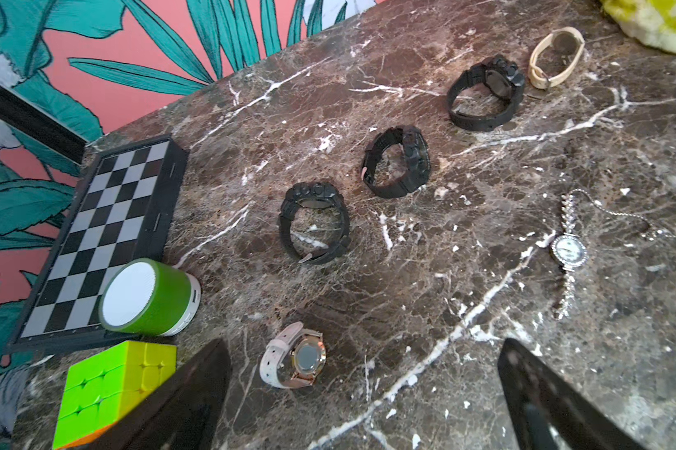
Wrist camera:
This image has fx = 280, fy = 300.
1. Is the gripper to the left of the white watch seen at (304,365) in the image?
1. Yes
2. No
2. No
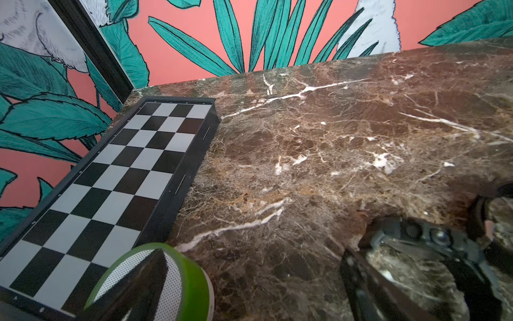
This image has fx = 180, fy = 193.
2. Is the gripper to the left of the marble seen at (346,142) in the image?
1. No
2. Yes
2. Yes
